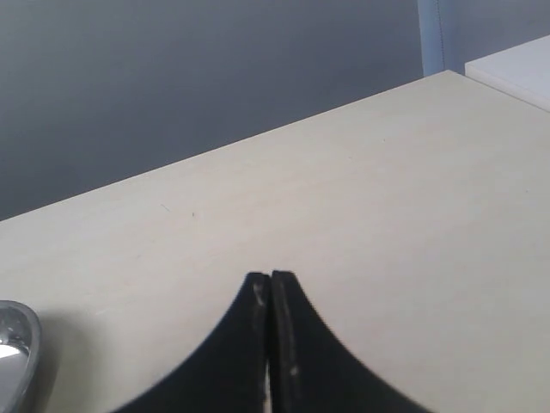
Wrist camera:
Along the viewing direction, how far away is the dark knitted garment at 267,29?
Not in this picture.
At which pixel can you see the grey wall, and how far away, in centimeters?
171,78, 87.8 cm
How far is the surface at 152,213 from me, looking through this camera?
About 53.2 cm.
Please identify which of the surface at 357,236 and the surface at 321,84 is nearest the camera.
The surface at 357,236.
